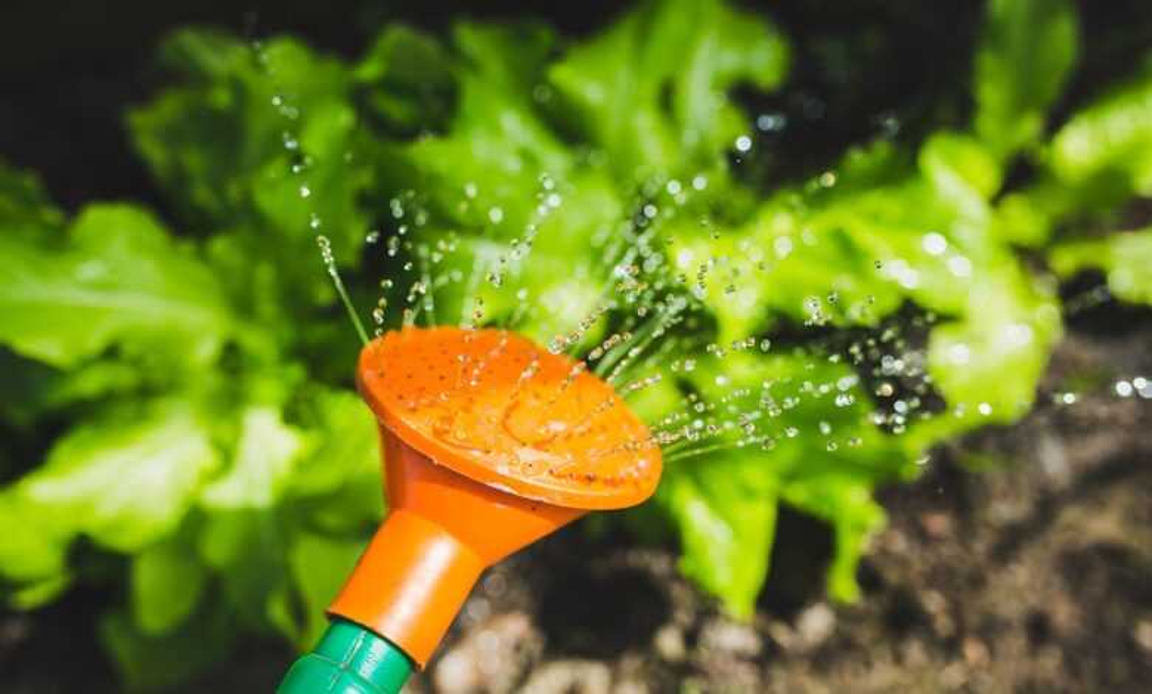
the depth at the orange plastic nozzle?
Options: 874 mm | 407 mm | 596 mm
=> 407 mm
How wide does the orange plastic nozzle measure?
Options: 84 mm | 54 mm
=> 84 mm
